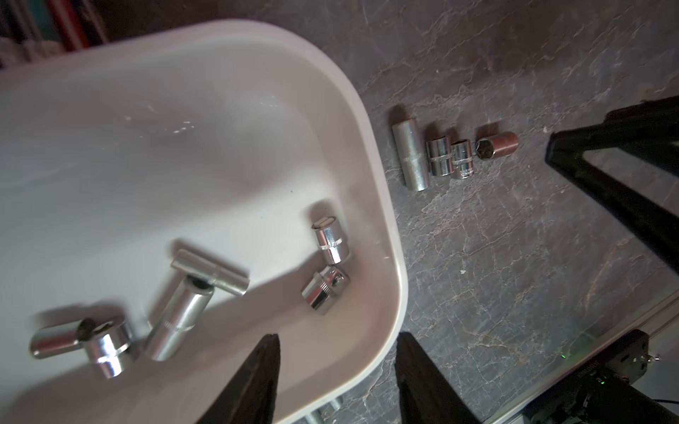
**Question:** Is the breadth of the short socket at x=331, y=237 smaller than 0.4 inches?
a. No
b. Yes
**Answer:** a.

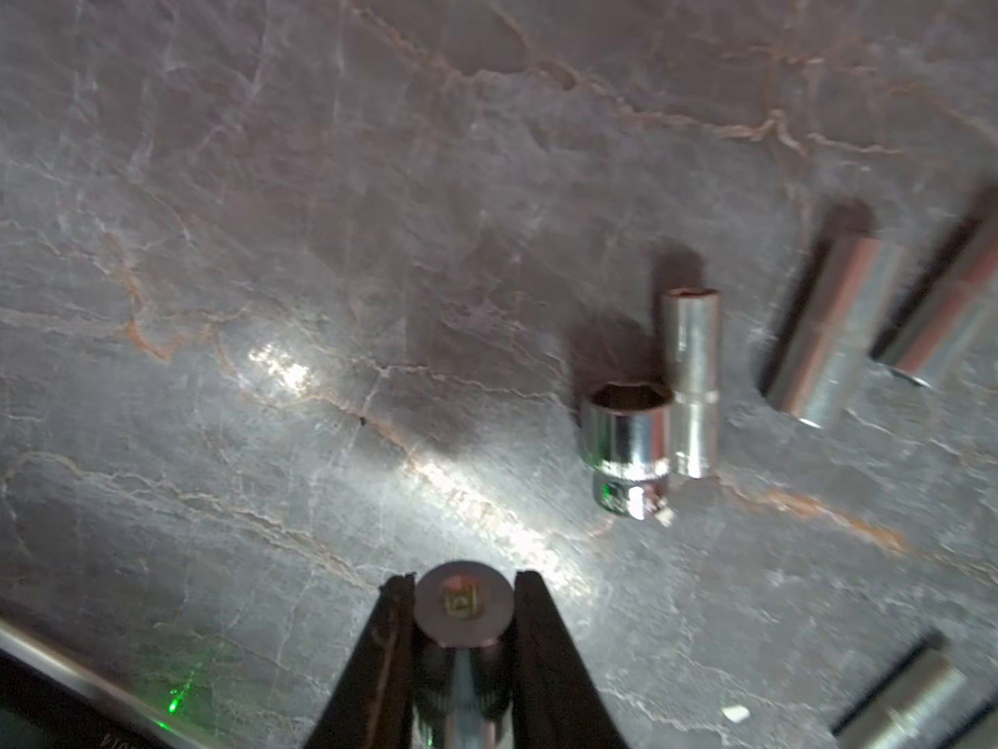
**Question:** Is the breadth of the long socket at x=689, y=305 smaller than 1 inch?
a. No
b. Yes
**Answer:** b.

